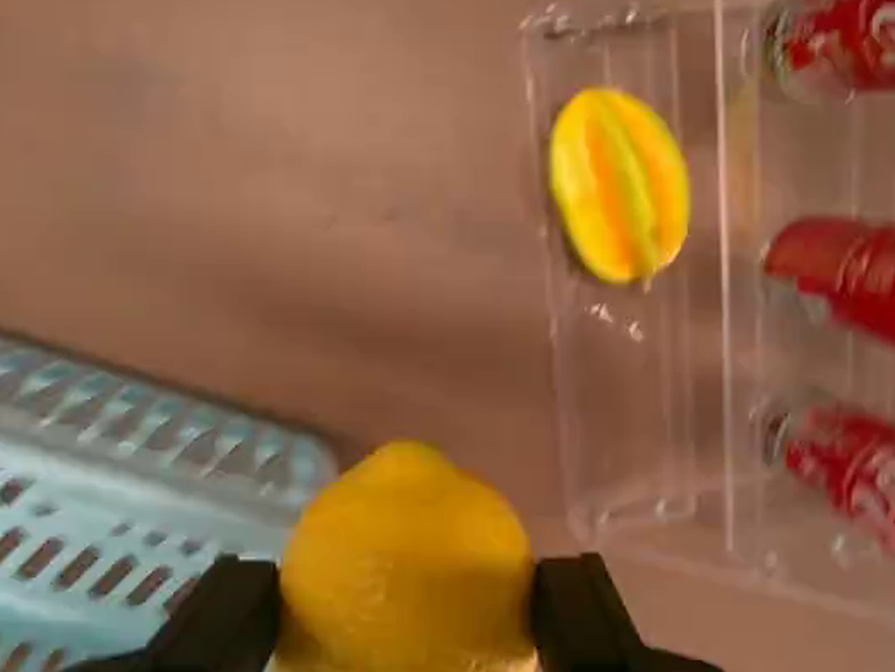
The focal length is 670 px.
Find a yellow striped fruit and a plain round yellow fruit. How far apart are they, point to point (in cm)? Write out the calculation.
Yellow striped fruit: pixel (619, 182), depth ~ 33.6 cm
Plain round yellow fruit: pixel (407, 549), depth ~ 12.7 cm
Gap across the image ~ 15.8 cm
Depth gap = 33.6 - 12.7 = 20.9 cm
Straight-line distance = sqrt(gap across the image**2 + depth gap**2) = sqrt(15.8**2 + 20.9**2) = 26.2 cm
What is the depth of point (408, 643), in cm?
12.2
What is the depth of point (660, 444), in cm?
44.3
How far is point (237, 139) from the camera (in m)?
0.359
